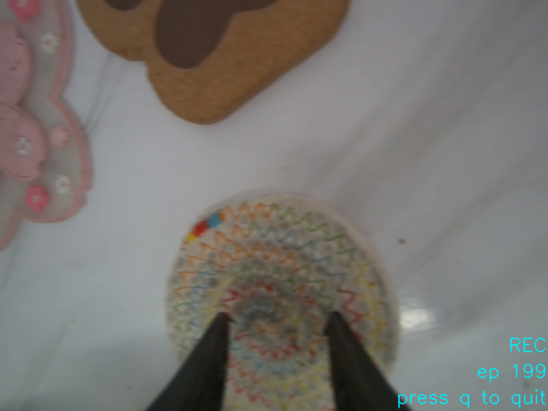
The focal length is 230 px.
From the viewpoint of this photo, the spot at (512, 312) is 89 mm away.
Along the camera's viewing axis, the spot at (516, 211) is 83 mm out.
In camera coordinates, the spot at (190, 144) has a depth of 105 mm.
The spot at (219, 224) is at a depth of 104 mm.
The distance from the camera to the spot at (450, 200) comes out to 87 mm.
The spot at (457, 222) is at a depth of 88 mm.
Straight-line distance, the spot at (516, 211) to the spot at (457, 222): 19 mm.
